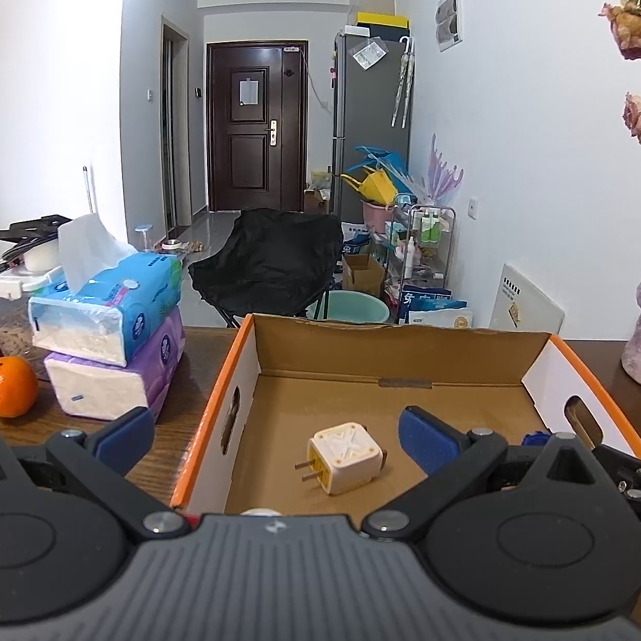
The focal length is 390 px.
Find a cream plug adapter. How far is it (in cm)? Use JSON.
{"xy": [345, 458], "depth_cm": 25.1}
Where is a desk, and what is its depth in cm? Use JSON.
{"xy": [176, 383], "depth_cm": 38.1}
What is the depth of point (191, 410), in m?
0.343
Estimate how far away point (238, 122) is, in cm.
403.4
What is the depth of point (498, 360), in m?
0.355
